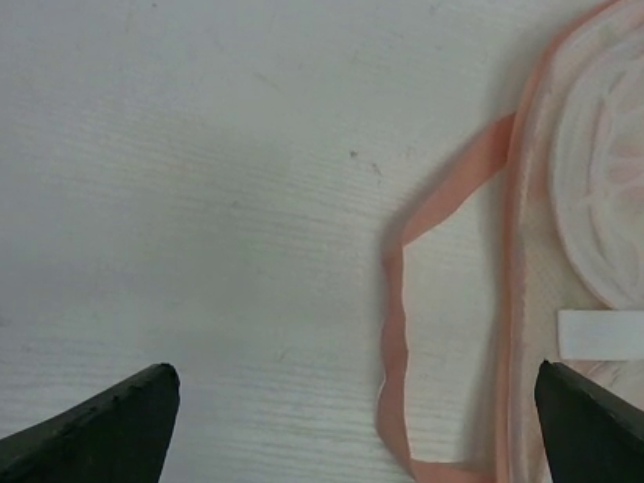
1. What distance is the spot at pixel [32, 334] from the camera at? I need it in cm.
Close to 25.0 centimetres.
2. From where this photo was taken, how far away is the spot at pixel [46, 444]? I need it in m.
The camera is 0.097 metres from the spot at pixel [46, 444].
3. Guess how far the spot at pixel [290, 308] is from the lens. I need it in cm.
The depth is 26.7 centimetres.
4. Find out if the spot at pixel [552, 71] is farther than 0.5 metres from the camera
no
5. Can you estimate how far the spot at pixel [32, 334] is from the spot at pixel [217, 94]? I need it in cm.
Straight line: 12.0 centimetres.
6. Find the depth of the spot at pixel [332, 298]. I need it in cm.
Around 27.0 centimetres.
